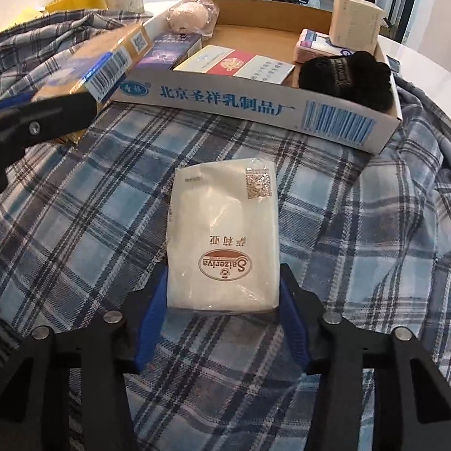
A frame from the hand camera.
(1) Is a finger opening of 10 cm too small for the white packet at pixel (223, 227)?
Solution: No.
(2) Imagine sliding the cardboard box at pixel (289, 108) to where the white packet at pixel (223, 227) is: how far left/right, up/down and forward/back does it go, by the camera's axes?
Solution: Left by 4.4 cm / down by 7.3 cm / back by 3.5 cm.
(3) The plaid cloth at pixel (399, 236) is fixed in place; which horizontal direction should the cardboard box at pixel (289, 108) be shifted to reach it?
Solution: Right.
(4) To be placed on the plaid cloth at pixel (399, 236), does the cardboard box at pixel (289, 108) have to go down or up in the frame?
Solution: Down.
